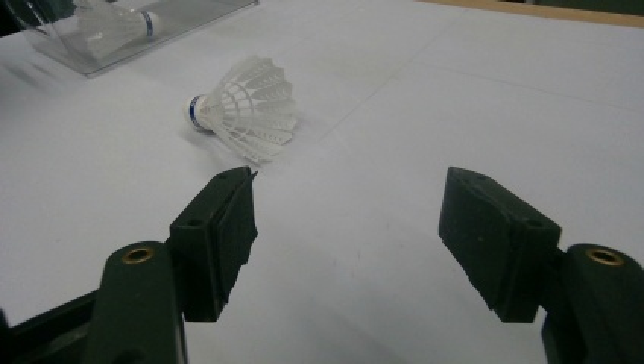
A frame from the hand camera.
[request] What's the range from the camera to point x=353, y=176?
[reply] 19.9 centimetres, roughly.
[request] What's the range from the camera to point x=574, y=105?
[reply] 22.6 centimetres, roughly.
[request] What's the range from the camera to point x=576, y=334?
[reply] 6.1 centimetres, roughly.
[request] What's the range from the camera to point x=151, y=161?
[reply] 22.6 centimetres, roughly.
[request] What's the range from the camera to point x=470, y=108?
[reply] 23.6 centimetres, roughly.
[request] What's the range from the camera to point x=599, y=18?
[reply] 33.0 centimetres, roughly.
